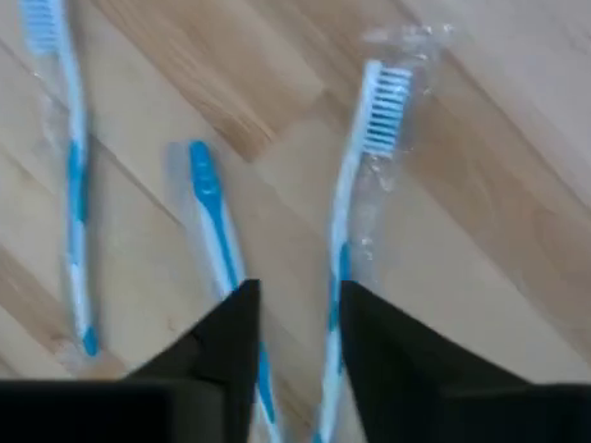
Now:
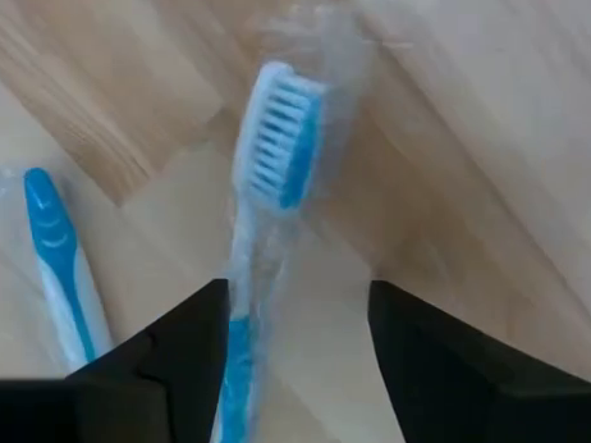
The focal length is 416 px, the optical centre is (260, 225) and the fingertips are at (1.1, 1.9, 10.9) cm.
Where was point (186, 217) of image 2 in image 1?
[298, 169]
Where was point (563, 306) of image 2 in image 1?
[577, 216]
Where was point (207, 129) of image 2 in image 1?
[314, 107]
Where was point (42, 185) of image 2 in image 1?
[201, 151]
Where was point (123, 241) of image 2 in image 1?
[253, 189]
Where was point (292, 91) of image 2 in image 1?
[394, 76]
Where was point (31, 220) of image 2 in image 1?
[194, 176]
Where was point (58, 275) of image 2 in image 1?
[210, 213]
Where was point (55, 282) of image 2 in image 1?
[208, 218]
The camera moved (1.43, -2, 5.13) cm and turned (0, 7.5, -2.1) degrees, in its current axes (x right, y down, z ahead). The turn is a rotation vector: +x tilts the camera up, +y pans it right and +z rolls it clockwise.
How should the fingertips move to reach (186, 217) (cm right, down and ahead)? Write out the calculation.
Match in image 1: (298, 169)
Lens distortion: small
Without the rotation = (298, 169) rotated by (0, -7.5, 2.1) degrees = (245, 170)
Parallax in x = 245 - 186 = 59 px
Pixels from centre = 245 - 260 = -15 px
Depth = (focal length · move right - pixels from centre · move ahead) / parallax = (416 · 1.43 - (-15) · 5.13) / 59 = (594.88 - (-76.95)) / 59 = 671.83 / 59 = 11.4 cm
Right of the camera = (x - centre x) · depth / focal length = (186 - 260) · 11.4 / 416 = -2.0 cm
Down from the camera = (y - centre y) · depth / focal length = (217 - 225) · 11.4 / 416 = -0.2 cm
Offset = (right, down, depth) - fingertips = (-2.0, -0.2, 11.4) - (1.1, 1.9, 10.9) = (-3.1, -2.1, 0.5) cm
Between the fingers? maybe
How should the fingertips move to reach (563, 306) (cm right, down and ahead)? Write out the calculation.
Match in image 1: (577, 216)
Lens distortion: small
Without the rotation = (577, 216) rotated by (0, -7.5, 2.1) degrees = (498, 226)
Parallax in y = 226 - 306 = -80 px
Pixels from centre = 226 - 225 = 1 px
Depth = (focal length · move down - pixels from centre · move ahead) / parallax = (416 · (-2) - 1 · 5.13) / (-80) = (-832 - 5.13) / (-80) = -837.13 / (-80) = 10.5 cm
Right of the camera ≈ 7.8 cm
Down from the camera ≈ 2.1 cm
Offset = (right, down, depth) - fingertips = (7.8, 2.1, 10.5) - (1.1, 1.9, 10.9) = (6.7, 0.2, -0.4) cm
Between the fingers? no
